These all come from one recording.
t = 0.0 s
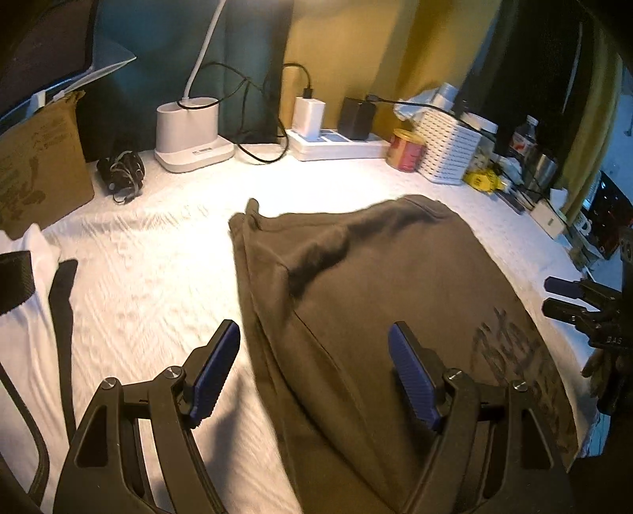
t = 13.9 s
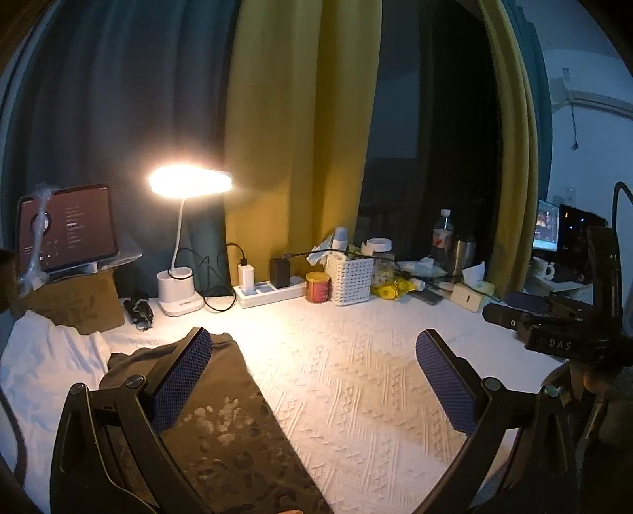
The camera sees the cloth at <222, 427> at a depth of 22.5 centimetres.
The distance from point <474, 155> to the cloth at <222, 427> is 127.6 centimetres.
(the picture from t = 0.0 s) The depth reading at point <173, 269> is 16.1 centimetres.
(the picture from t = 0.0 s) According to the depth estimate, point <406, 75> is 33.1 centimetres from the camera.
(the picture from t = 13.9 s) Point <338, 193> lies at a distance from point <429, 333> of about 50.5 centimetres.
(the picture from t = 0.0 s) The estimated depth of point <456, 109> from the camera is 33.7 centimetres.
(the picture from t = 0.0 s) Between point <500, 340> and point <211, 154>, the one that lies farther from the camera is point <211, 154>.
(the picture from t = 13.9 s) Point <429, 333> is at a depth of 9.6 centimetres.
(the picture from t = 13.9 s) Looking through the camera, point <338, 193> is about 56.2 centimetres away.
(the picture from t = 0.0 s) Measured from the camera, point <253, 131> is 33.7 centimetres away.
